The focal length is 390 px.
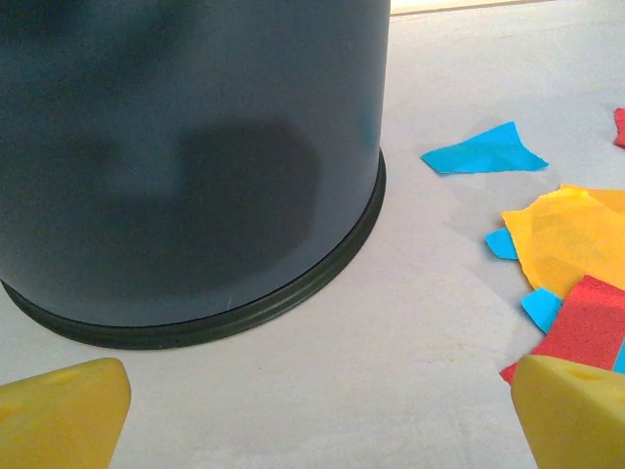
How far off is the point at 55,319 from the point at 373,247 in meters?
0.152

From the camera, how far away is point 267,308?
0.555 feet

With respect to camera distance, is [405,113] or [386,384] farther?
[405,113]

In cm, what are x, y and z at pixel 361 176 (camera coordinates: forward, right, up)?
(18.1, 2.3, 2.7)

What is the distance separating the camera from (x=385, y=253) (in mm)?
196

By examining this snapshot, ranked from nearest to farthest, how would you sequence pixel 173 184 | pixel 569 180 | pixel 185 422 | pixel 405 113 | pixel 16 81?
pixel 16 81 → pixel 173 184 → pixel 185 422 → pixel 569 180 → pixel 405 113

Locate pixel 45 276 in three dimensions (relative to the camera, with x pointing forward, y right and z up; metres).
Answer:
(0.138, -0.097, -0.015)

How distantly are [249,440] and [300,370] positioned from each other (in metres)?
0.032

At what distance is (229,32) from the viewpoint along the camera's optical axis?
9.4cm

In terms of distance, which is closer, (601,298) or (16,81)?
(16,81)

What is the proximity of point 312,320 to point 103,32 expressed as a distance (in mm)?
132

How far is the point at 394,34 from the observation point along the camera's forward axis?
1.184 feet

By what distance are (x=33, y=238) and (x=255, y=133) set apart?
7.9cm

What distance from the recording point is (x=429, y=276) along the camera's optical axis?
0.608 feet

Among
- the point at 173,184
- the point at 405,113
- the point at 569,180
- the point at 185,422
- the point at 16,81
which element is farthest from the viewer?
the point at 405,113

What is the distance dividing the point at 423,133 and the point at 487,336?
148 mm

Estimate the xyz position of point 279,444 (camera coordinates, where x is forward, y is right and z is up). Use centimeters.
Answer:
(14.2, -1.2, -7.8)

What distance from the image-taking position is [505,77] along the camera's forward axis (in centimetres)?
30.0

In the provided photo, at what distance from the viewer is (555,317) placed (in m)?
0.166

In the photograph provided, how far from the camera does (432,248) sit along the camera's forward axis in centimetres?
19.6

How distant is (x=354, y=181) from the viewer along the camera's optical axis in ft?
0.574

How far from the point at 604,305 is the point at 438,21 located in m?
0.316
